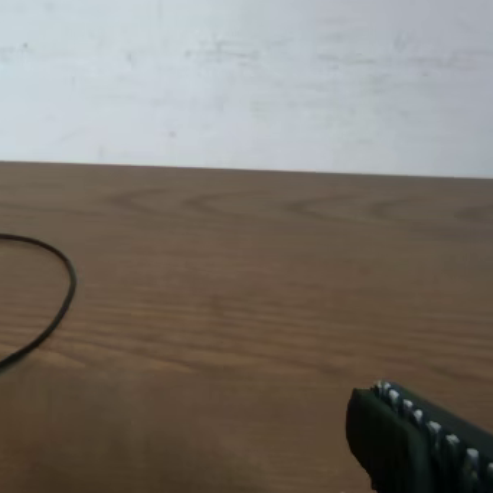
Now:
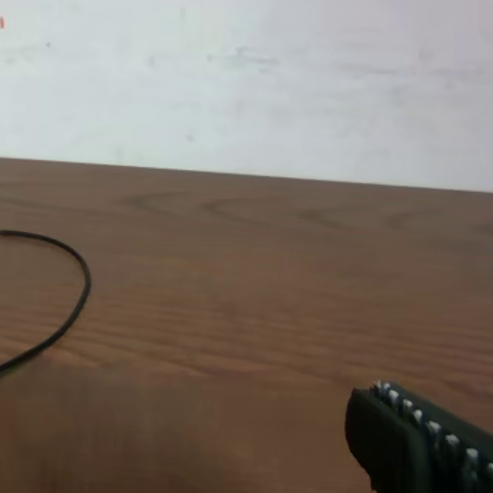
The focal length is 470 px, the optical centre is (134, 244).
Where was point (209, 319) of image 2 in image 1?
[196, 314]
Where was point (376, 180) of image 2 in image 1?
[359, 170]
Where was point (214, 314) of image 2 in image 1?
[200, 309]
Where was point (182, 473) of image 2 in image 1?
[172, 469]
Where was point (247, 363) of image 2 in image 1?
[234, 357]
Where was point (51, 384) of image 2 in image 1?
[38, 386]
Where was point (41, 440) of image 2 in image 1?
[29, 442]
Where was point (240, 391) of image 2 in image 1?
[228, 384]
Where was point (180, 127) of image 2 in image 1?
[162, 124]
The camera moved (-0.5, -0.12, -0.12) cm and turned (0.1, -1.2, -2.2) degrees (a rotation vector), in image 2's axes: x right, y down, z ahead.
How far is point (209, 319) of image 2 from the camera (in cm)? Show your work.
Same point in image 1: (196, 314)
Lens distortion: small
With the camera's turn undone = (196, 314) rotated by (-0.1, 1.2, 2.2) degrees = (203, 318)
Shift in x = 203 - 209 = -6 px, too small to triangulate
Depth ~ 36.8 cm
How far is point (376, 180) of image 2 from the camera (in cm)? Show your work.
Same point in image 1: (359, 170)
Lens distortion: small
With the camera's turn undone = (359, 170) rotated by (-0.1, 1.2, 2.2) degrees = (374, 179)
Shift in x = 374 - 376 = -2 px, too small to triangulate
Depth ~ 60.3 cm
